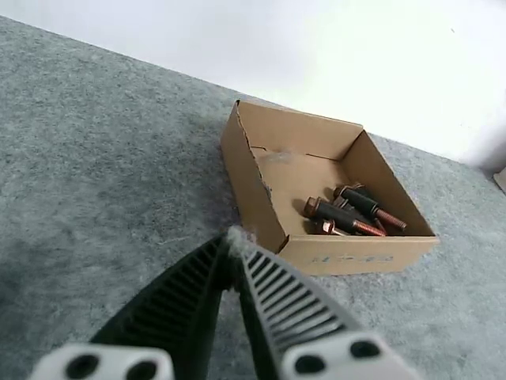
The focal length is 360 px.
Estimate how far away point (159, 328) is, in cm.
8.8
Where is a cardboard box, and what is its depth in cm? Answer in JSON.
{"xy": [285, 156], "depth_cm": 37.3}
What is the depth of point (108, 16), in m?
0.367
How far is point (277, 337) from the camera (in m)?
0.084
